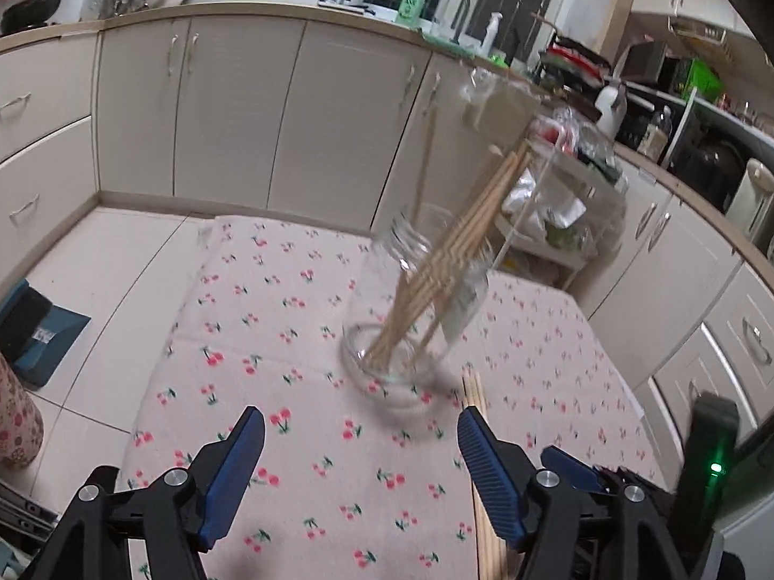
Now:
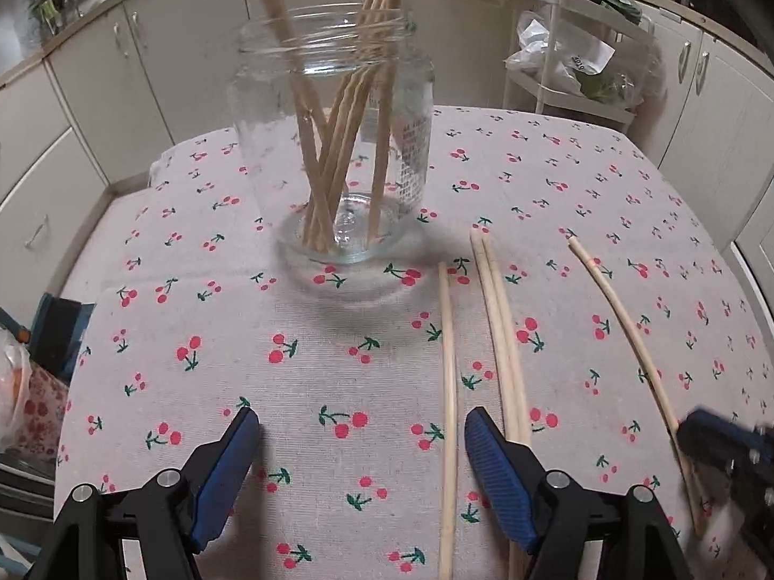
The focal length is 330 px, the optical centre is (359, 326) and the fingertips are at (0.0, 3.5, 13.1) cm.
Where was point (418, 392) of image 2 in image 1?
[432, 468]
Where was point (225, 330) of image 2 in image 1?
[309, 410]
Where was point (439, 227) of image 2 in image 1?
[442, 366]
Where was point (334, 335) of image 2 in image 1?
[384, 427]
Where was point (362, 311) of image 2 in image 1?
[400, 415]
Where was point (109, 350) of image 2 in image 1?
[197, 399]
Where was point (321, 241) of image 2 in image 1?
[377, 363]
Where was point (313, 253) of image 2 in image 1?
[367, 368]
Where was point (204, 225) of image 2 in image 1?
[277, 316]
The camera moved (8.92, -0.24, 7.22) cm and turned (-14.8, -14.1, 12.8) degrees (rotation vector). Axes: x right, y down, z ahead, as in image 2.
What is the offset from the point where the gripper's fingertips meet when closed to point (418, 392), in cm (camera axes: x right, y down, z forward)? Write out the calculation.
In image 1: (432, 468)
Lens distortion: too large to triangulate
Depth by eye ≈ 12.7 cm
Right of the camera = (x - centre x) × depth / focal length = (418 - 359) × 12.7 / 330 = 2.3 cm
Down from the camera = (y - centre y) × depth / focal length = (392 - 326) × 12.7 / 330 = 2.5 cm
From the fingertips = (right, down, depth) - fingertips = (2.3, 2.5, 12.7) - (0.0, 3.5, 13.1) = (2.3, -1.0, -0.4) cm
Between the fingers? maybe
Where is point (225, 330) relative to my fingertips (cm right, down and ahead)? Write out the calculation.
In image 1: (309, 410)
Lens distortion: small
Without the rotation = (309, 410) rotated by (14.8, 14.1, -12.8) degrees = (401, 323)
Disparity in x = 401 - 225 = 176 px
Pixels from centre = 401 - 359 = 42 px
Depth = (focal length × move right - pixels from centre × move ahead) / disparity = (330 × 8.92 - 42 × 7.22) / 176 = (2943.6 - 303.24) / 176 = 2640.36 / 176 = 15.0 cm
Right of the camera ≈ -6.5 cm
Down from the camera ≈ 0.2 cm
From the fingertips = (right, down, depth) - fingertips = (-6.5, 0.2, 15.0) - (0.0, 3.5, 13.1) = (-6.5, -3.3, 1.9) cm
Between the fingers? no
